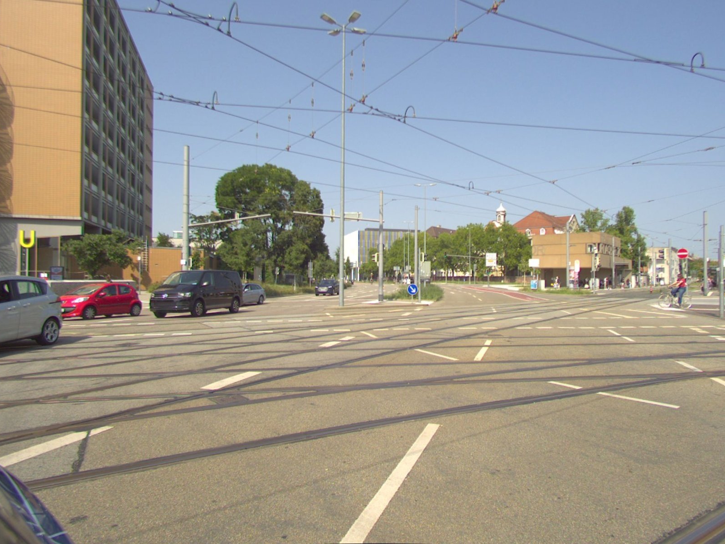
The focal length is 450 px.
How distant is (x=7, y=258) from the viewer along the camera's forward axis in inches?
1866

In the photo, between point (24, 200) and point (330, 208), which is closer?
point (330, 208)

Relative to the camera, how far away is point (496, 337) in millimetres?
10912

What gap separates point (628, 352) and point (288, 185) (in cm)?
7124

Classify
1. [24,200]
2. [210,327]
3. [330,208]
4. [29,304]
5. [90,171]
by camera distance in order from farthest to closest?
[90,171]
[24,200]
[330,208]
[210,327]
[29,304]

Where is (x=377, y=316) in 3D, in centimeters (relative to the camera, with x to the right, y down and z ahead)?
(62, 171, 1783)

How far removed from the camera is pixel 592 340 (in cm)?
1043

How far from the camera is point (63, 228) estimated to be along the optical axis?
4883cm

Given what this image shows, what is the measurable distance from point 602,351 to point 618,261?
59652 millimetres

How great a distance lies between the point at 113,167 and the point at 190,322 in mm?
56641

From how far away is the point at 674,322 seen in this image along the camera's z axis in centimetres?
1474

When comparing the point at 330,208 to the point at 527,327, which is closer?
the point at 527,327

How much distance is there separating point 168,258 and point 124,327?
44.5 meters

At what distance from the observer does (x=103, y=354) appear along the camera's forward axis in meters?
8.91

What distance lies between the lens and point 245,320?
16.3 meters

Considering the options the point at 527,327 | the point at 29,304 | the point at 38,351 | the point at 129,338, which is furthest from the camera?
the point at 527,327

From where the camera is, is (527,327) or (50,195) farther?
(50,195)

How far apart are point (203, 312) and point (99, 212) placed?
4602 cm

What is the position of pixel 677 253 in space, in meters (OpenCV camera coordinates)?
(18.32, -1.06, 25.63)

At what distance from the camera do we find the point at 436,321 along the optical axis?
609 inches

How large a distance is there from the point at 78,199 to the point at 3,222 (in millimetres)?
7159

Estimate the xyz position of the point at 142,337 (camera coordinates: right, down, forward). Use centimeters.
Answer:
(-558, 162, 1169)

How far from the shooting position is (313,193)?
237 ft
